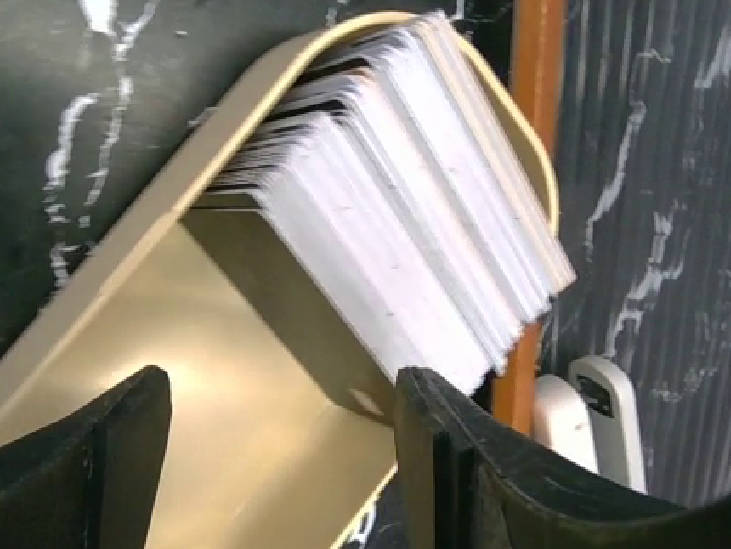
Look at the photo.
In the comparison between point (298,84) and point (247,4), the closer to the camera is point (298,84).
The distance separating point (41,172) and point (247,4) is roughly 0.073m.
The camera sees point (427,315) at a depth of 0.169m.
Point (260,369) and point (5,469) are 0.126m apart.
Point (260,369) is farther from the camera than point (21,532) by 0.141m.
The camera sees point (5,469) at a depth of 0.084m.
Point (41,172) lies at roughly 0.171m from the camera.
